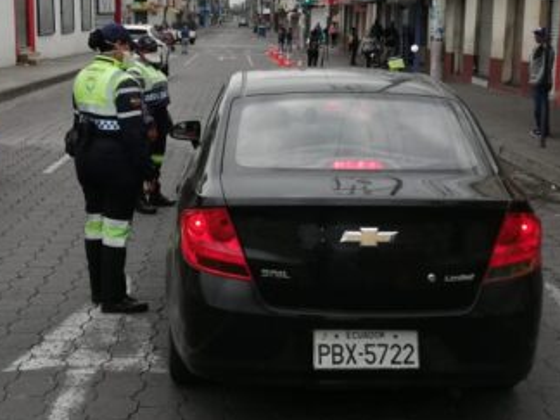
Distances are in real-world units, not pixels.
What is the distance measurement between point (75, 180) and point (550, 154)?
20.4ft

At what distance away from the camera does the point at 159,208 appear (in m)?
8.84

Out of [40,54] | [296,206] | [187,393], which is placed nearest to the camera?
[296,206]

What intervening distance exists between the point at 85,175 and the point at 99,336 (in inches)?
37.3

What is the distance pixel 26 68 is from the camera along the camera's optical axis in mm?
29950

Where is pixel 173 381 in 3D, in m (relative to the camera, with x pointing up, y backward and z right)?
(-0.84, -4.59, -0.53)

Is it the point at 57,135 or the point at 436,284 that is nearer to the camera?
the point at 436,284

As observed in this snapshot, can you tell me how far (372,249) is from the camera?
3.72 m

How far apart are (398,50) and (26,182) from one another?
993 inches

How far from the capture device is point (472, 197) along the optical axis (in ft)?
12.6

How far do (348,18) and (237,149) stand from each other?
2025 inches

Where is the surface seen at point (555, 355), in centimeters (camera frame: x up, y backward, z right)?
(-80, -518, 151)

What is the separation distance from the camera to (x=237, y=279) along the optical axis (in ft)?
12.4

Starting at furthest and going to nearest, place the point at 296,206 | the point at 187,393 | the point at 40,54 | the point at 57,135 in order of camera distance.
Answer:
the point at 40,54, the point at 57,135, the point at 187,393, the point at 296,206

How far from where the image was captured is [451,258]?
378 centimetres

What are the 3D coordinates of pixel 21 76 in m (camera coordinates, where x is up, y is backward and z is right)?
(3.77, -25.90, -7.33)

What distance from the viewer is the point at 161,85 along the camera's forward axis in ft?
27.5

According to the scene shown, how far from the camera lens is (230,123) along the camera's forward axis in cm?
449

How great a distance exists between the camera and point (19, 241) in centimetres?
750

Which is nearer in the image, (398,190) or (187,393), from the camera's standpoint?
(398,190)

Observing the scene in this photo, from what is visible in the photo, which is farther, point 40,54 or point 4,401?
point 40,54

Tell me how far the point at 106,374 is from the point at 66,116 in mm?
13294

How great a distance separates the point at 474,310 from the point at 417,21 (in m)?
31.0
